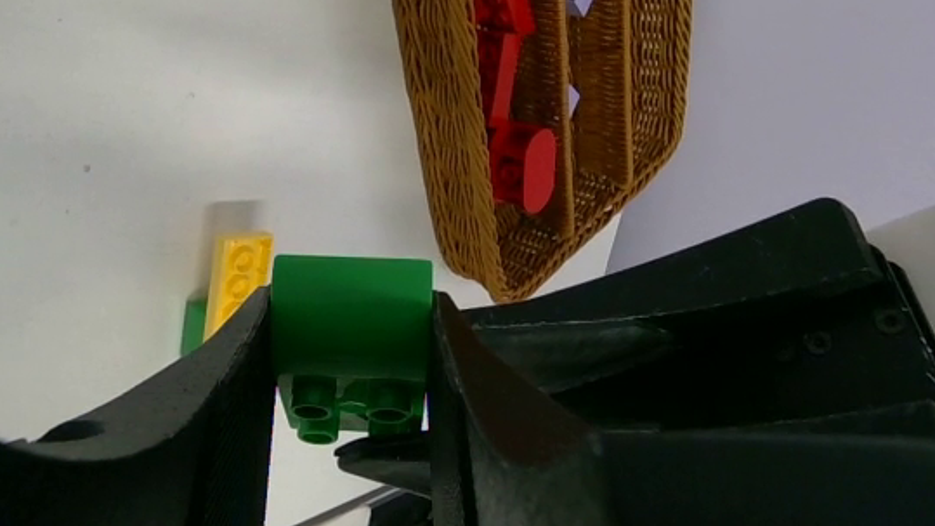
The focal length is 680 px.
**Sideways distance, fingertips to the tray located at 438,91? Use a full sentence.**
Taken left-right from the claw, the tray located at 438,91 is located 0.038 m to the right.

**Say whether the green brick located at 351,325 is less than 0.009 m from the pincer tips.**
No

**fingertips to the tray located at 438,91, forward component along the approach axis only? Use a full sentence.**
For the fingertips to be even with the tray located at 438,91, the arm must advance 0.258 m.

